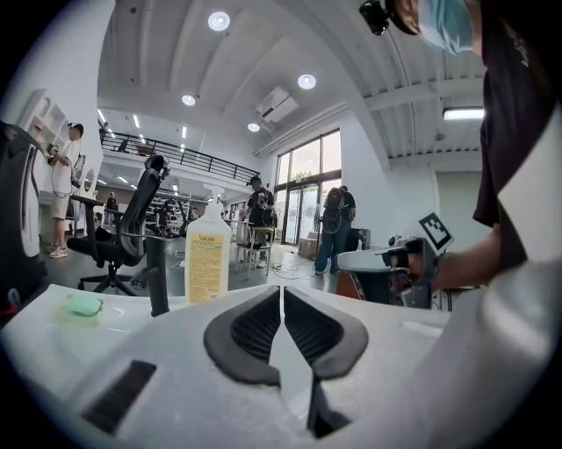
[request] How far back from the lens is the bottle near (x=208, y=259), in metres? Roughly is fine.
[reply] Maybe 0.26 metres.
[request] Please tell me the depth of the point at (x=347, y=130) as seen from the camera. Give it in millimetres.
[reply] The depth is 3599 millimetres.
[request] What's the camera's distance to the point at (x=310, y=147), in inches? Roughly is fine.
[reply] Roughly 200 inches.
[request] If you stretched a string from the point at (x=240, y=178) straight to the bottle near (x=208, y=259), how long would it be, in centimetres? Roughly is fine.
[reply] Roughly 685 centimetres in a straight line.
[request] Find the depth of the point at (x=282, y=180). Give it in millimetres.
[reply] That's 6201 millimetres.
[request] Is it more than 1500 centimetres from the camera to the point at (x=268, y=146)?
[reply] No.
